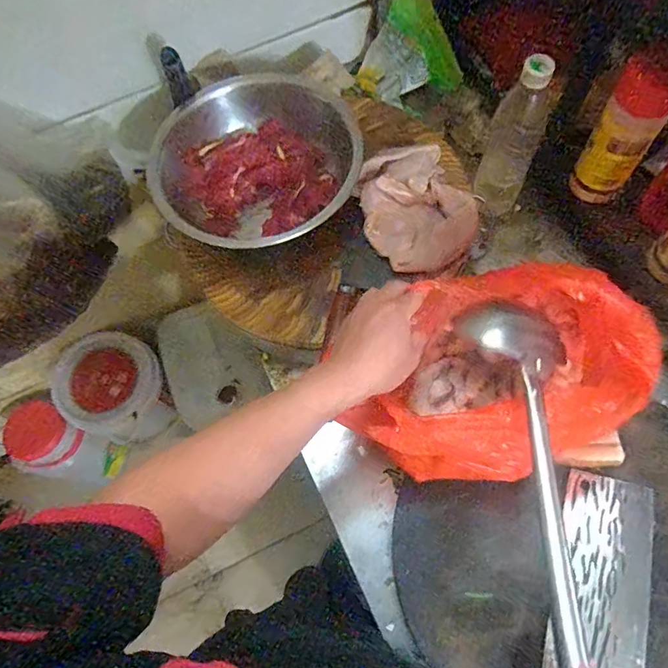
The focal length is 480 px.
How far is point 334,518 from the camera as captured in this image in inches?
23.39

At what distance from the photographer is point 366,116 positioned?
693 millimetres

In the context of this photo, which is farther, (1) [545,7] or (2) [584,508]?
(1) [545,7]

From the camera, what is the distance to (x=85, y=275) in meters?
0.76

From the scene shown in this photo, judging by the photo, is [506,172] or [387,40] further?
[387,40]

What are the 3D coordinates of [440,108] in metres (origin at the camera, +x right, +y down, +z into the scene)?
(0.164, -0.336, 0.743)

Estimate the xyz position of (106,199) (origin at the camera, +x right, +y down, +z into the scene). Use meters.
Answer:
(-0.332, -0.193, 0.741)

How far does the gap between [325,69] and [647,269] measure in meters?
0.51

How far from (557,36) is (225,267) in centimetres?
49.2

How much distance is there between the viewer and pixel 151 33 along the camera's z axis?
2.179 ft

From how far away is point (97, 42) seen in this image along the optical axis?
63.8 cm

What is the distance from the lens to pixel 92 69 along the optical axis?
2.147 ft

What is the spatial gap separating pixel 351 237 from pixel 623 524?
45.4cm

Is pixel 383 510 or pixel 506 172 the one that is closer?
pixel 383 510

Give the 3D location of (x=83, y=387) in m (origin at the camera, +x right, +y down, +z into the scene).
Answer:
(-0.532, 0.119, 1.046)

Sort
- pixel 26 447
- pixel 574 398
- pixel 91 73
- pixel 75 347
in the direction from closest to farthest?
pixel 574 398 < pixel 91 73 < pixel 75 347 < pixel 26 447

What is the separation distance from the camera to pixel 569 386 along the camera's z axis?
0.49 m

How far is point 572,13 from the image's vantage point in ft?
1.87

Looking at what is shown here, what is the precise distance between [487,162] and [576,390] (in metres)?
0.34

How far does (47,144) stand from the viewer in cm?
67.9

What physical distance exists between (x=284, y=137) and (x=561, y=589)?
58.9 centimetres

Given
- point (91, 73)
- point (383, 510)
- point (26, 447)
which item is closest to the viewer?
point (383, 510)

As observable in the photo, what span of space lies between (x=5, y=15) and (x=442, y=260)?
55.5 cm
